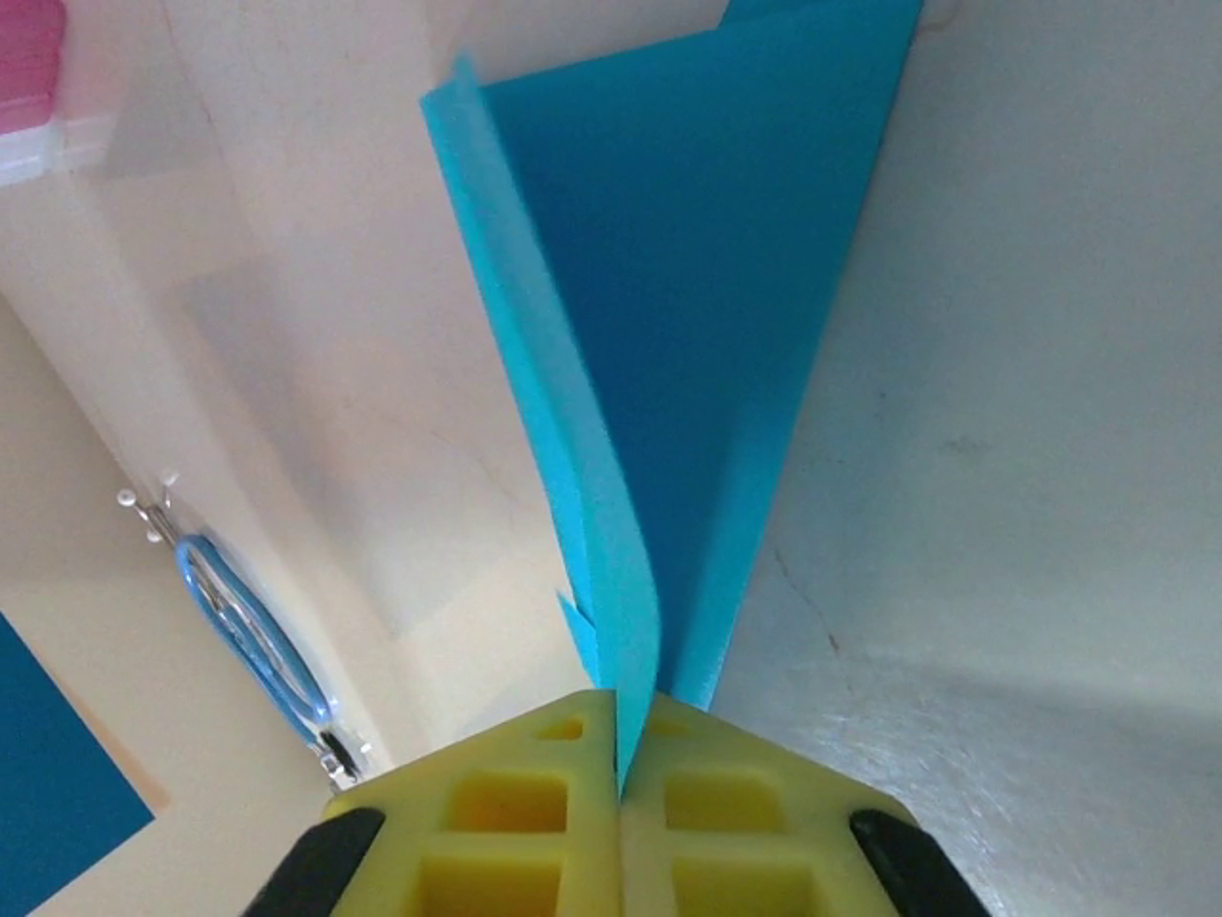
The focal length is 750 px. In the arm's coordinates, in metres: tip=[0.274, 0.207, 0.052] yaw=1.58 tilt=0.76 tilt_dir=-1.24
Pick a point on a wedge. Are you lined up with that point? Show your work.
Wedge: at (707, 325)
Spot straight below the gripper: (795, 550)
Gap right in the picture ≈ -0.016 m
Gap up in the picture ≈ 0.037 m
Picture right, in the arm's axes = (cos(yaw), sin(yaw)) = (cos(1.58), sin(1.58)) = (-0.009, 1.000)
Picture up, in the arm's axes = (-sin(yaw), cos(yaw)) = (-1.000, -0.009)
Move = gap right × picture right + gap up × picture up = -0.016 × (-0.009, 1.000) + 0.037 × (-1.000, -0.009) = (-0.037, -0.016) m
Goal = tip + move = (0.274, 0.207) + (-0.037, -0.016) = (0.237, 0.191) m
Distance to move = √((-0.037)² + (-0.016)²) = 0.040 m
Lined up (within 0.02 m)? 0.040 ≥ 0.02, so no
